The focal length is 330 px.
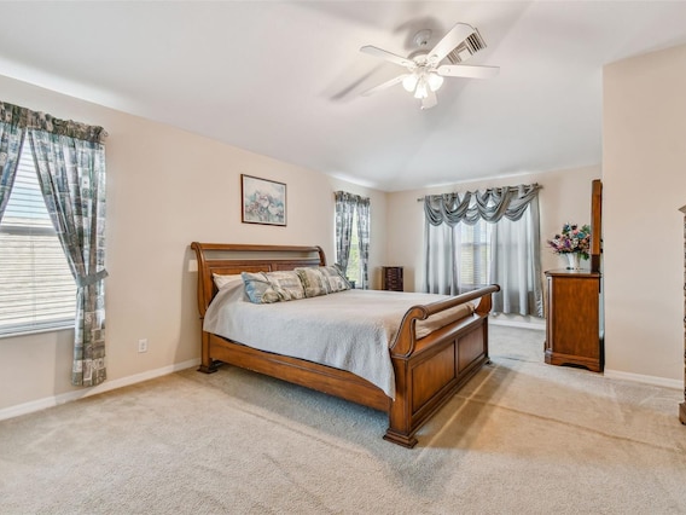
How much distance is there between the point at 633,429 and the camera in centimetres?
214

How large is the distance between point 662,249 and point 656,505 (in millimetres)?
2159

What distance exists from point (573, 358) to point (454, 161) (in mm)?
3032

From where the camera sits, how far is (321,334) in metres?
2.43

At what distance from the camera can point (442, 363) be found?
253 cm

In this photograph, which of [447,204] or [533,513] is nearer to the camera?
[533,513]

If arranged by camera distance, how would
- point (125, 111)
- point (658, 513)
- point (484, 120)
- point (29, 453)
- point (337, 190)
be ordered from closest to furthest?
point (658, 513) < point (29, 453) < point (125, 111) < point (484, 120) < point (337, 190)

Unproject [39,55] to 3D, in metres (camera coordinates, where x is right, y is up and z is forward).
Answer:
(-2.13, 1.42, 2.36)

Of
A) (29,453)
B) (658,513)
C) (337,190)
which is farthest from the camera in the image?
(337,190)

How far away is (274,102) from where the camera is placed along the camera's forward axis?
3.37m

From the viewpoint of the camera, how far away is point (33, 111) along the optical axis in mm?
2508

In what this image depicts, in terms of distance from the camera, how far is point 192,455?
1.97 m

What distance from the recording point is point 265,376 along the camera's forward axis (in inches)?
127

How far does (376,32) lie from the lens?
257cm

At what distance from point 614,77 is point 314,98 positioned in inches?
108

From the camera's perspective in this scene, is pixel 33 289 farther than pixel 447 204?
No

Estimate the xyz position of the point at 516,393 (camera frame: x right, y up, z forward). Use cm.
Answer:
(143, -112, 274)

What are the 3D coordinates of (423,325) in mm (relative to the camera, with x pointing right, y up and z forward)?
(575, -487, 2382)

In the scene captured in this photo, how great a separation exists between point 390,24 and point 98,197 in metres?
2.72

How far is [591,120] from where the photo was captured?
378 cm

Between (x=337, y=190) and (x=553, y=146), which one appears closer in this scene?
(x=553, y=146)

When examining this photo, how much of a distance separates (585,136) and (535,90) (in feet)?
4.02

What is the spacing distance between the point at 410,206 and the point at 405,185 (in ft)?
1.41
